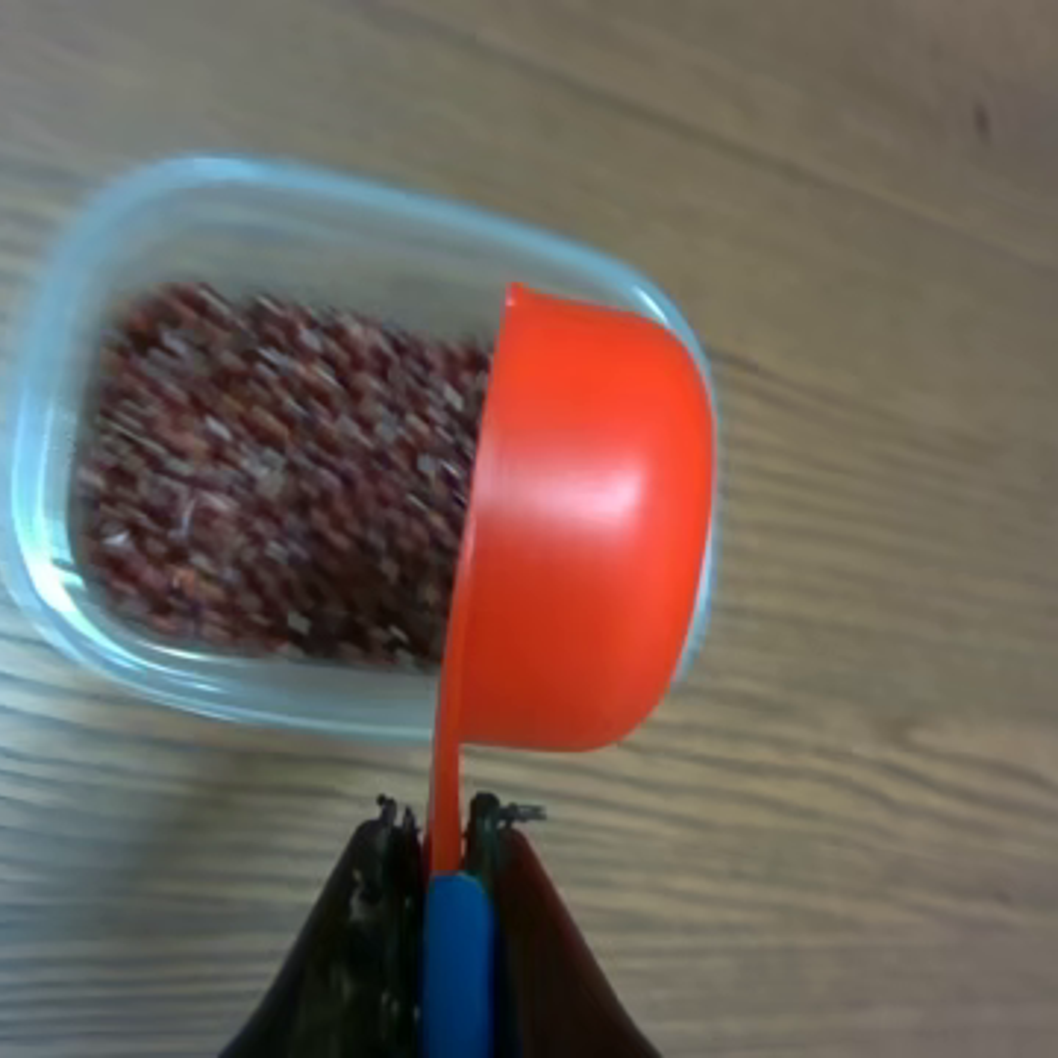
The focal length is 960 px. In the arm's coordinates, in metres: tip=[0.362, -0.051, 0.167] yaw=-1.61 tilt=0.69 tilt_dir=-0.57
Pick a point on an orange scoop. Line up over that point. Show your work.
Orange scoop: pixel (598, 442)
Where the gripper would land: (214, 745)
Error right in the image ≈ 0.015 m
Error up in the image ≈ 0.046 m
Image right, in the arm's axes = (cos(yaw), sin(yaw)) = (cos(-1.61), sin(-1.61)) = (-0.039, -0.999)
Image up, in the arm's axes = (-sin(yaw), cos(yaw)) = (0.999, -0.039)
Move = error right × image right + error up × image up = 0.015 × (-0.039, -0.999) + 0.046 × (0.999, -0.039) = (0.045, -0.017) m
Goal = tip + move = (0.362, -0.051) + (0.045, -0.017) = (0.407, -0.068) m
Distance to move = √(0.045² + (-0.017)²) = 0.048 m
Lined up before the move (within 0.02 m)? 0.048 ≥ 0.02, so no
